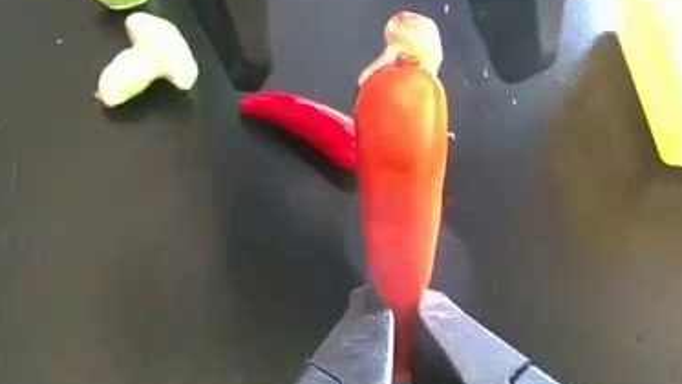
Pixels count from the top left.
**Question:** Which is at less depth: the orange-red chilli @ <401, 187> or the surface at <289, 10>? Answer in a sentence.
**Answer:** Measured from the camera, the closer of the orange-red chilli @ <401, 187> and the surface at <289, 10> is the orange-red chilli @ <401, 187>.

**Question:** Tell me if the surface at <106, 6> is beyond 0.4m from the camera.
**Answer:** No.

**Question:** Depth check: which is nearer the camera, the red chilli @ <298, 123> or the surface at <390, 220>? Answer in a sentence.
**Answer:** Looking at the red chilli @ <298, 123> and the surface at <390, 220>, what sits nearer the lens is the surface at <390, 220>.

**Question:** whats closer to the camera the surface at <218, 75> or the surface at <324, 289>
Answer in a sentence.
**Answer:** Looking at the surface at <218, 75> and the surface at <324, 289>, what sits nearer the lens is the surface at <324, 289>.

